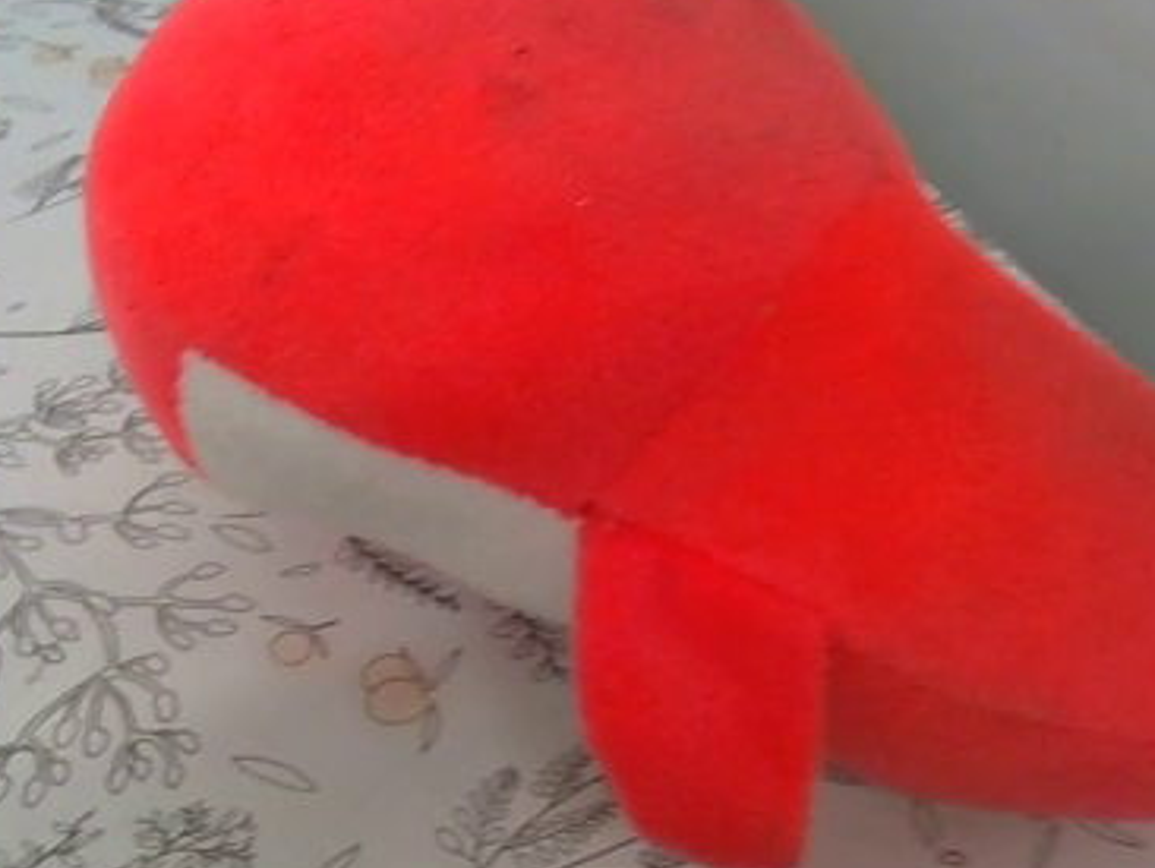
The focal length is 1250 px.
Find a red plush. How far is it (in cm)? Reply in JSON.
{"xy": [522, 257], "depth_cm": 14.7}
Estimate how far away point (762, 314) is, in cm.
15.0
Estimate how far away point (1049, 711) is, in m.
0.15
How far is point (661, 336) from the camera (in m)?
0.15
